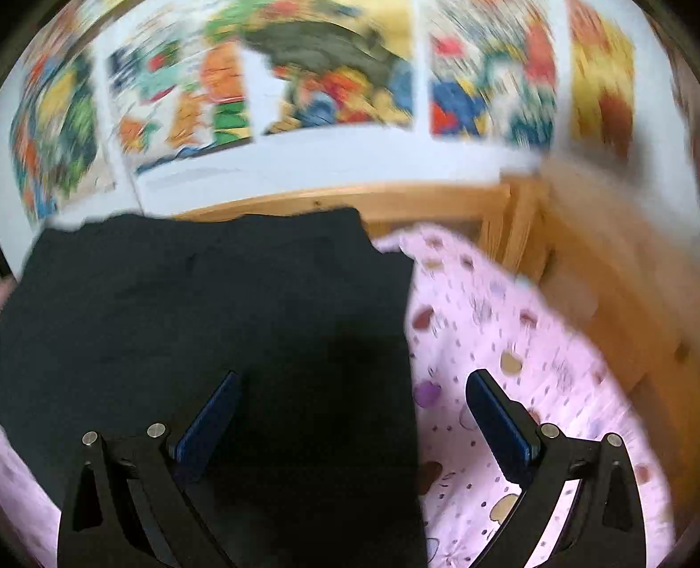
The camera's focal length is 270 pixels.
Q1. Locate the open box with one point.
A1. can't see any open box

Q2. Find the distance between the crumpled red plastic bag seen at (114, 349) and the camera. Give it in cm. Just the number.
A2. not found

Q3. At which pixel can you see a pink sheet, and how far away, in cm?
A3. (505, 350), 13.3 centimetres

